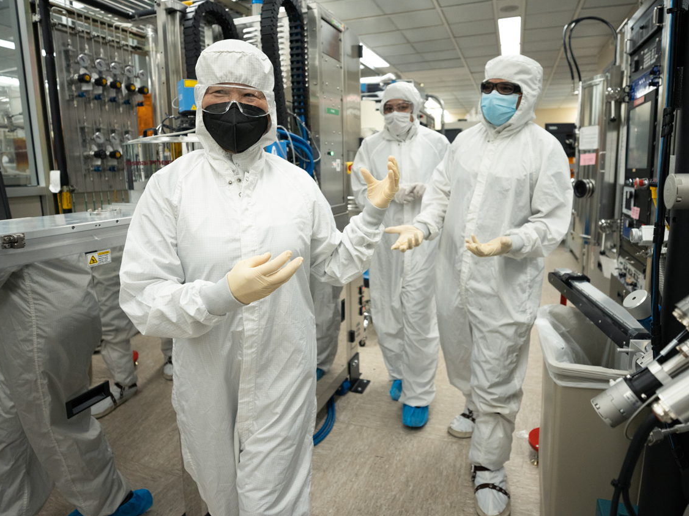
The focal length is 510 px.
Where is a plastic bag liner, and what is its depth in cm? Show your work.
Pixel: (576, 350)
Edges: (539, 309), (609, 384)
Apparent size = √((609 − 539)² + (384 − 309)²) = 103 px
True size ≈ 33.4 cm
Distance = focal length × true size ÷ apparent size = 510 × 33.4 ÷ 103 = 165.4 cm
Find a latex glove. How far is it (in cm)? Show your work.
Pixel: (260, 276)
Edges: (229, 288), (302, 258)
Apparent size = √((302 − 229)² + (288 − 258)²) = 79 px
True size ≈ 17.0 cm
Distance = focal length × true size ÷ apparent size = 510 × 17.0 ÷ 79 = 109.7 cm
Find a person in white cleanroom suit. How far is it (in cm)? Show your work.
Pixel: (501, 268)
Edges: (479, 513), (505, 58)
Apparent size = √((505 − 479)² + (513 − 58)²) = 456 px
True size ≈ 153.6 cm
Distance = focal length × true size ÷ apparent size = 510 × 153.6 ÷ 456 = 171.8 cm
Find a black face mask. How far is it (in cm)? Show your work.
Pixel: (235, 125)
Edges: (203, 120), (267, 128)
Apparent size = √((267 − 203)² + (128 − 120)²) = 64 px
True size ≈ 16.4 cm
Distance = focal length × true size ÷ apparent size = 510 × 16.4 ÷ 64 = 130.7 cm
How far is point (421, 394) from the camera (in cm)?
221.0
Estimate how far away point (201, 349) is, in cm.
124.9
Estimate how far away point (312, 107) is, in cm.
227.4
